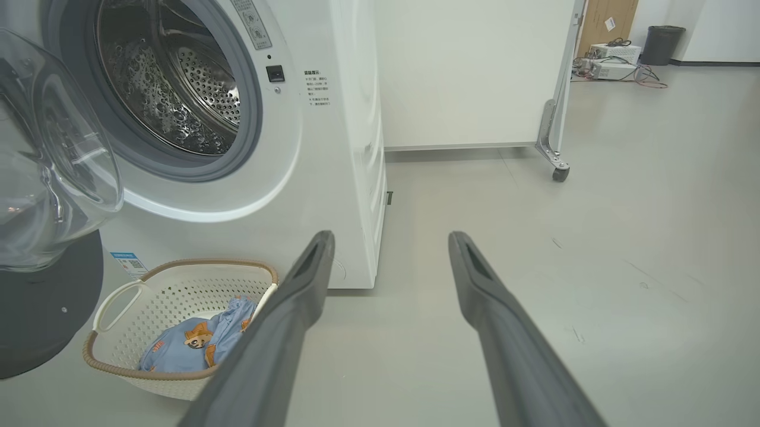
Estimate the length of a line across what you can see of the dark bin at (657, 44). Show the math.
Actual size ≈ 21.5 cm
Edge pixels: (646, 41), (675, 49)
Size in pixels = √((675 - 646)² + (49 - 41)²) = 30 px
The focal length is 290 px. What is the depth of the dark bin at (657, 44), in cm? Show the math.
Distance = focal length · actual size / size in pixels = 290 · 21.5 / 30 = 207.8 cm
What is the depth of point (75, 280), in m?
0.329
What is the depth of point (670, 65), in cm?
218.3
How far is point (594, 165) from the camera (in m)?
0.994
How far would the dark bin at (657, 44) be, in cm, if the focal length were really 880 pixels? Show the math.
Distance = focal length · actual size / size in pixels = 880 · 21.5 / 30 = 630.7 cm
